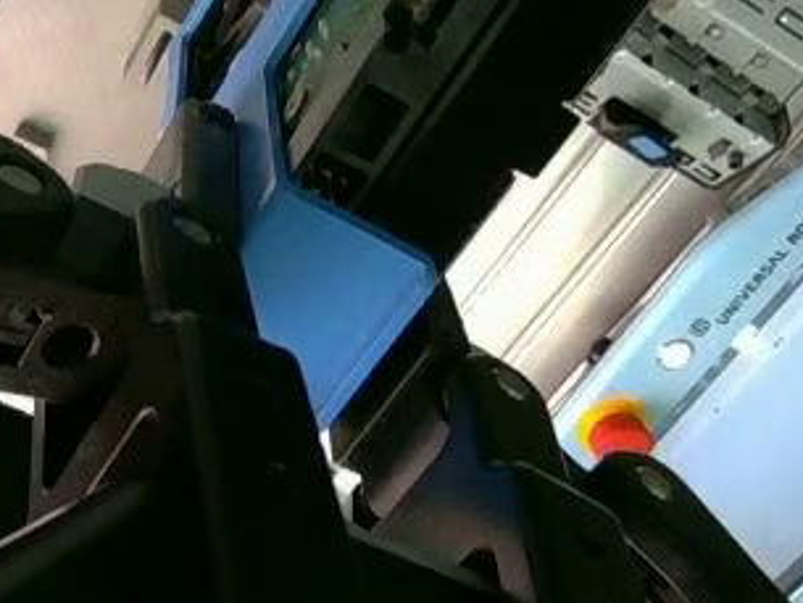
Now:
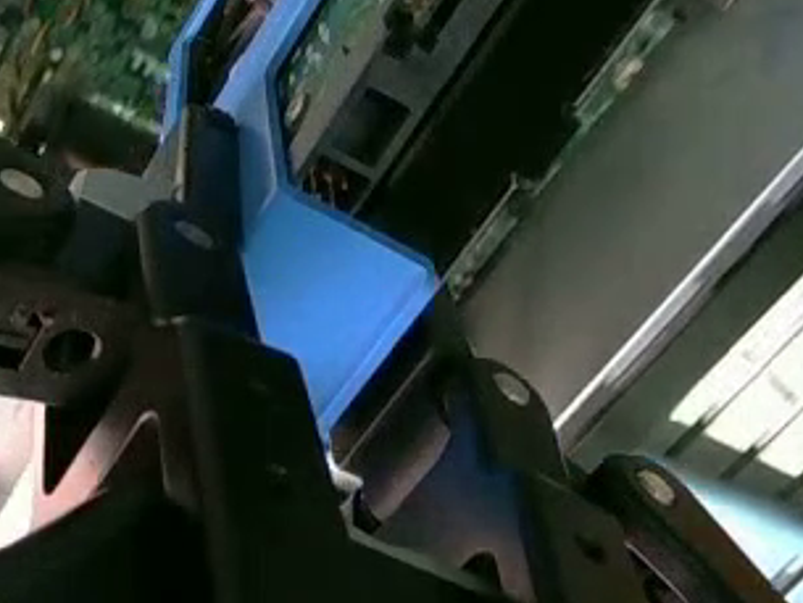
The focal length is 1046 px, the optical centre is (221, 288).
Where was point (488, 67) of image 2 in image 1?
moved
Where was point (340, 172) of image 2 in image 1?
moved
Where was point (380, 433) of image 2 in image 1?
moved
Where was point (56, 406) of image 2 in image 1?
on the gripper
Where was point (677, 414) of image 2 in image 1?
out of view
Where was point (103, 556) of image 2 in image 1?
on the gripper
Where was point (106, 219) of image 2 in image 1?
on the gripper
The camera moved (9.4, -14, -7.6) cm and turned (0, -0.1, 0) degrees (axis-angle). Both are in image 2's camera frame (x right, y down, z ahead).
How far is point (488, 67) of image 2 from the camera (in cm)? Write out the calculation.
In image 1: it moved, so can't triangulate
Depth ≈ 12.9 cm
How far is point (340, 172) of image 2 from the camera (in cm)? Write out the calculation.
In image 1: it moved, so can't triangulate
Depth ≈ 13.7 cm
